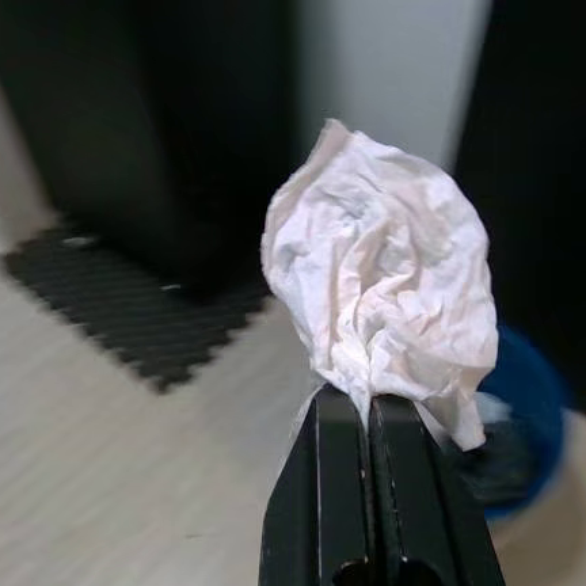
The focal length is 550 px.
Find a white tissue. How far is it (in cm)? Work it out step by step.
Location: (375, 243)
Edges: (262, 264), (492, 298)
Apparent span = sqrt((492 - 262)^2 + (298 - 264)^2) = 232 px
Actual span ≈ 5.3 cm
Distance from the camera = focal length * actual span / apparent span = 550 * 5.3 / 232 = 12.6 cm
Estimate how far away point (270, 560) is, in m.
0.066
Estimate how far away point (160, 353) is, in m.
1.050
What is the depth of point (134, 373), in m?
1.020
